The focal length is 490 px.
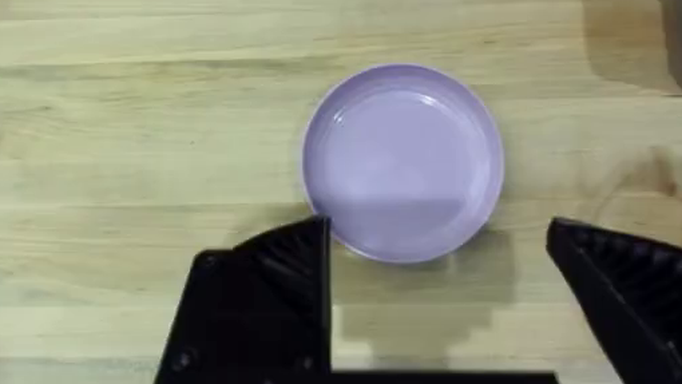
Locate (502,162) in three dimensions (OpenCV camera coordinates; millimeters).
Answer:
(140, -25, 428)

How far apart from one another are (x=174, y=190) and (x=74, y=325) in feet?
0.499

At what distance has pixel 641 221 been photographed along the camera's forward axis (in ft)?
1.432

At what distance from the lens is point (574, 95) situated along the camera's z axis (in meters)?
0.451

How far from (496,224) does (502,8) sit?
201mm

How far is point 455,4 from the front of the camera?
463 millimetres

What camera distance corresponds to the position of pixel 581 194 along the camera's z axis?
0.440m

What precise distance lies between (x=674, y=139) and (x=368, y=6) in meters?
0.303

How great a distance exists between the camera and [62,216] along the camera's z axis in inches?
17.60

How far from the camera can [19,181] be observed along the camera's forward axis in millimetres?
452

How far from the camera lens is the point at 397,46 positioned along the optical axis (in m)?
0.459

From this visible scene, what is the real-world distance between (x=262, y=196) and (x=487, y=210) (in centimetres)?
20.1

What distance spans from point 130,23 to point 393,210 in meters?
0.309

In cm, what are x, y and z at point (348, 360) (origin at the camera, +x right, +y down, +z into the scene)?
(0.6, 14.9, 42.9)

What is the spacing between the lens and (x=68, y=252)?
1.454 feet

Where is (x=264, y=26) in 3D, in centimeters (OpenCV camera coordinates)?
(-7.3, -15.7, 46.5)

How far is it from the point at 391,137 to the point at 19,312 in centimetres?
37.7

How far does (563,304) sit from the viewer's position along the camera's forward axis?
42.9cm
